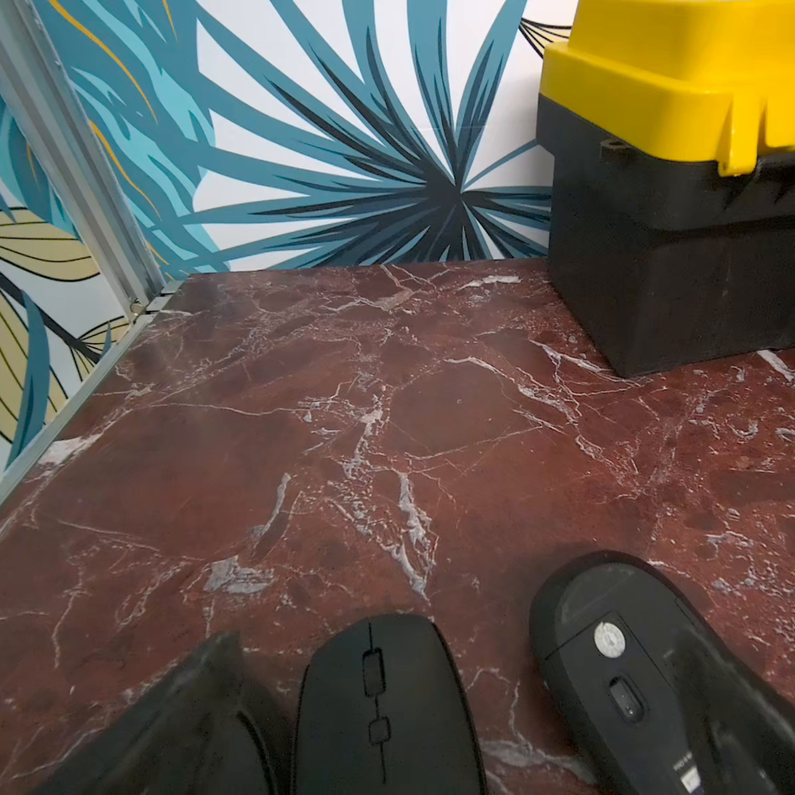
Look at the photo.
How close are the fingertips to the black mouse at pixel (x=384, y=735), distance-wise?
7.0 cm in a straight line.

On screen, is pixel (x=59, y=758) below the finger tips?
Yes.

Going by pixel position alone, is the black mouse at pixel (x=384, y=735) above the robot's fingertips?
No.

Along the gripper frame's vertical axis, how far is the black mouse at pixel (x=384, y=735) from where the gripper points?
Go 6.4 cm down.

